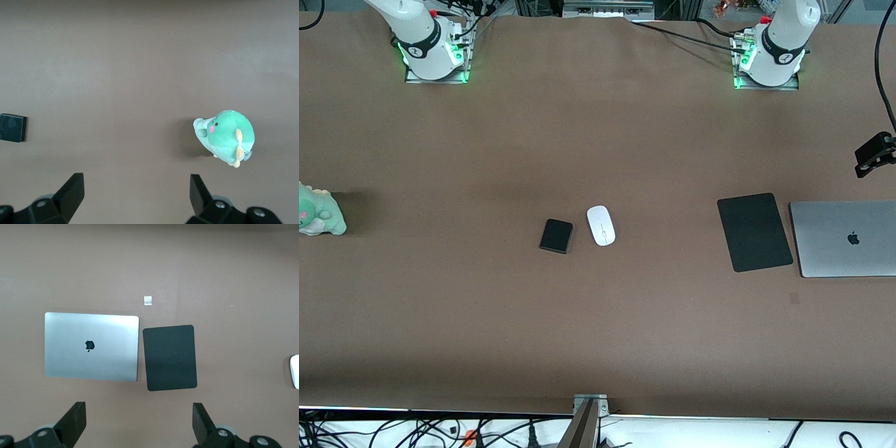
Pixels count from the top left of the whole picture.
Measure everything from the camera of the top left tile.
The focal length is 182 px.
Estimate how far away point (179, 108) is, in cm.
56.9
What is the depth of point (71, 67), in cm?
55.9
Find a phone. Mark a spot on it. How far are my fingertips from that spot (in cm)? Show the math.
Where the fingertips would meet: pixel (138, 178), depth: about 16.4 cm
Phone: pixel (12, 127), depth: about 56.8 cm
Ahead = object depth - fingertip depth = 56.8 - 16.4 = 40.4 cm
Right of the fingertips: about -42.7 cm
Down from the fingertips: about -1.2 cm
Total distance = sqrt(ahead^2 + right^2 + down^2) = sqrt(40.4^2 + (-42.7)^2 + (-1.2)^2) = 58.8 cm
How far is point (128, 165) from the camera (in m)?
0.589
